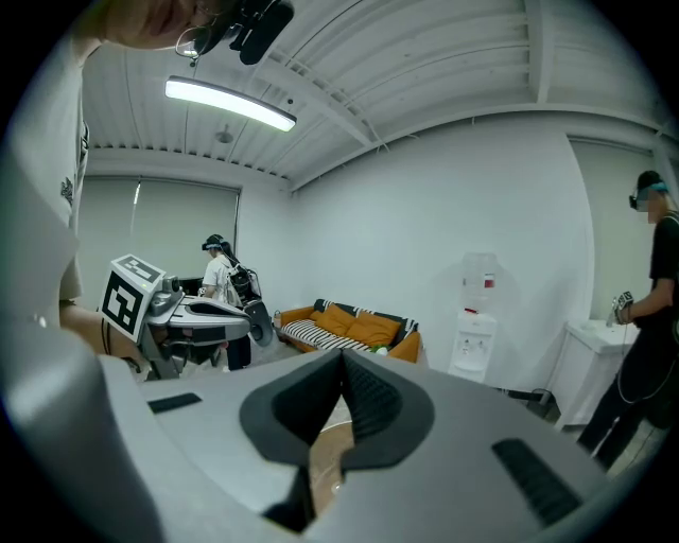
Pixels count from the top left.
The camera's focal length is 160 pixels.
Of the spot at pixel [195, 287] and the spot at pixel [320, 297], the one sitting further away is the spot at pixel [320, 297].
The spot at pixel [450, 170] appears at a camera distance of 1.32 m.
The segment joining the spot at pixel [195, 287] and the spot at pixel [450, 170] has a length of 3.14 m.
